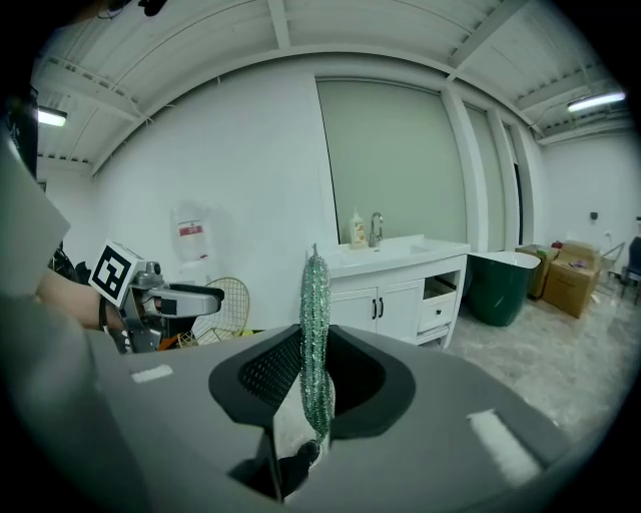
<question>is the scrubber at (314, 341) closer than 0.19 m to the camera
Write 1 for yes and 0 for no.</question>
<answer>1</answer>
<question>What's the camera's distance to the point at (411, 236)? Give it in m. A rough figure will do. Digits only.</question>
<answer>1.17</answer>
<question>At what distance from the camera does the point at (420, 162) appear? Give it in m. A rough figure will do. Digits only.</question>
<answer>1.21</answer>
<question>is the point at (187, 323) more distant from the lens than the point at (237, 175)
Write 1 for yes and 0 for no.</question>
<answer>0</answer>
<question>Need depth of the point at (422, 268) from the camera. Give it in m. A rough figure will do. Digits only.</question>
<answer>0.72</answer>
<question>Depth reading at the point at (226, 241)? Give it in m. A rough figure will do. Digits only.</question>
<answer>1.14</answer>
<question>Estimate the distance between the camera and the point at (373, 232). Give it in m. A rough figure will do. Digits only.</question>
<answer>1.09</answer>
